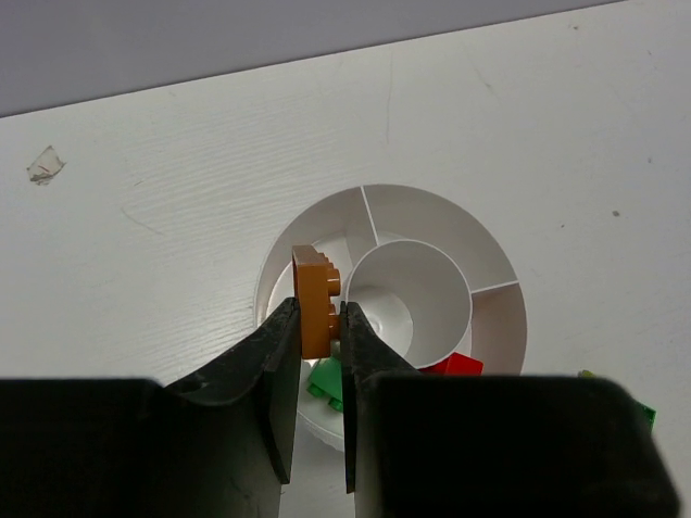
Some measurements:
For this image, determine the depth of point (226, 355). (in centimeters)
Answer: 9.4 centimeters
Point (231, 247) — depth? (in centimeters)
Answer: 31.8 centimeters
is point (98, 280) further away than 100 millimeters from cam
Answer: yes
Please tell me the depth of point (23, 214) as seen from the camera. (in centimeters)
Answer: 30.2 centimeters
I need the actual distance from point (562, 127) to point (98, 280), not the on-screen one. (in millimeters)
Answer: 412 millimeters
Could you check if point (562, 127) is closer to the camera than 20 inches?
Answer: yes
